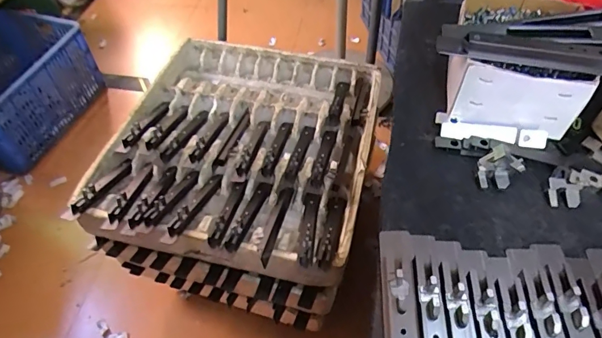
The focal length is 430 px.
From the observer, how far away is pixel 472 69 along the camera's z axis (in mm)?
419

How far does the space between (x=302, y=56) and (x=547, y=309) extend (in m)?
0.868

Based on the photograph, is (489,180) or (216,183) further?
(216,183)

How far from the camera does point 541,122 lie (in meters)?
0.437

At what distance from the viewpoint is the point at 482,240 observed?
38.2 centimetres

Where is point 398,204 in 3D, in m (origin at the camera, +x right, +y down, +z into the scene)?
(0.091, 0.033, 0.403)

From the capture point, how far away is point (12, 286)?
1218 mm

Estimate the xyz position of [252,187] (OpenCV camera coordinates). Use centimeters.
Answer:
(-9.3, 3.6, 82.1)

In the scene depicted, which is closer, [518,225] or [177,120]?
[518,225]

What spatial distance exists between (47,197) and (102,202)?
2.382ft

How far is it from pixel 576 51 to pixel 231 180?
22.57 inches

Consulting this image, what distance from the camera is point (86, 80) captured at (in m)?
1.638

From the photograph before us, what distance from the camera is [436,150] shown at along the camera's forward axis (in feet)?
1.444

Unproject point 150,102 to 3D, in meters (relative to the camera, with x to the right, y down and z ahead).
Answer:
(-0.334, -0.147, 0.953)

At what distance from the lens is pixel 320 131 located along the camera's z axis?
93.1cm

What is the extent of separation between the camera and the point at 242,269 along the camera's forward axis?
2.567ft

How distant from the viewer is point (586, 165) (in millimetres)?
431

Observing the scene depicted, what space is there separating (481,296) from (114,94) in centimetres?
156.8

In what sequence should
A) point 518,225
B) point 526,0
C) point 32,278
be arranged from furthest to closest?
point 32,278 > point 526,0 > point 518,225

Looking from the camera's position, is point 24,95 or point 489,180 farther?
point 24,95

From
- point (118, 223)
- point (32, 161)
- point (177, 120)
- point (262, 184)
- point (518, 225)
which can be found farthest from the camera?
point (32, 161)

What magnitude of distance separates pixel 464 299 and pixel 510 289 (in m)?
0.043

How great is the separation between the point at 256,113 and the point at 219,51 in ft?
0.868
